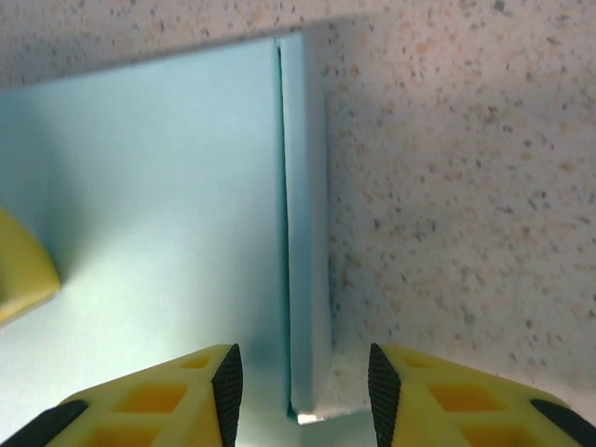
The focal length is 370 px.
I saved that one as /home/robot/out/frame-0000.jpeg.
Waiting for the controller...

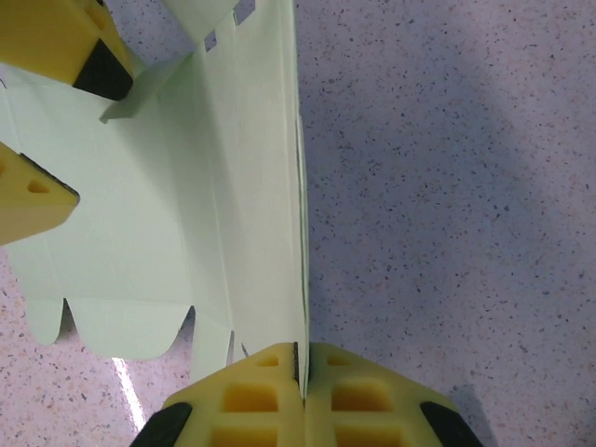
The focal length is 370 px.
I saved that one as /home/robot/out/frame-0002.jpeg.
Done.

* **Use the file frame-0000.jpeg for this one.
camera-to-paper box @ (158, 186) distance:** 11 cm
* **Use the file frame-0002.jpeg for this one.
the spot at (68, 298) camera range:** 25 cm
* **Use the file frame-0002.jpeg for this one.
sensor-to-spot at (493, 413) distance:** 27 cm
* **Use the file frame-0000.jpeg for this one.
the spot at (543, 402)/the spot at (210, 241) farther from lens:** the spot at (210, 241)
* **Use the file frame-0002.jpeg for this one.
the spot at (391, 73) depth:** 29 cm
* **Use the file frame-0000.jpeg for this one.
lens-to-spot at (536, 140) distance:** 12 cm
